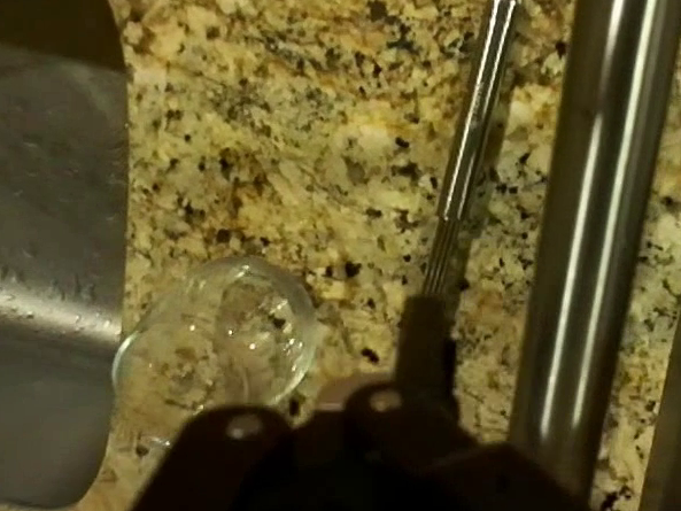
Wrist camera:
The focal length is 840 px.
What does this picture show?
A dark gripper is above a granite surface with a clear rounded object, a thin metal rod, a thick shiny metal bar and part of a metal sink or basin in view.
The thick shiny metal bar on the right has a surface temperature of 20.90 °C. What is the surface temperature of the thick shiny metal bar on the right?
20.90 °C
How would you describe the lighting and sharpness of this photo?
The lighting is dim and yellowish, and the image is somewhat soft.
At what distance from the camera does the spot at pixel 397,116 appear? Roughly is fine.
0.46 meters
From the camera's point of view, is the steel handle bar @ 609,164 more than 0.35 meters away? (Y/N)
N
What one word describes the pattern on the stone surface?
Speckled
